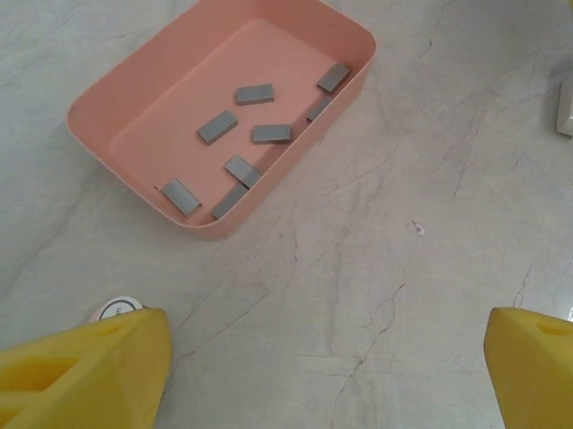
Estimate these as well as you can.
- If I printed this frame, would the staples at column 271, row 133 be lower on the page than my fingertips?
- No
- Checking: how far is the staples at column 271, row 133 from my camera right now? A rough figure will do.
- 0.30 m
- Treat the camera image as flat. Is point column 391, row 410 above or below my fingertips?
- Below
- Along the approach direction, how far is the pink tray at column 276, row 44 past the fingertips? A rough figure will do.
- 0.28 m
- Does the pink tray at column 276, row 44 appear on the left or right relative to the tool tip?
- Left
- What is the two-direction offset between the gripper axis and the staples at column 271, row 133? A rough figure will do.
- Left by 0.04 m; down by 0.04 m
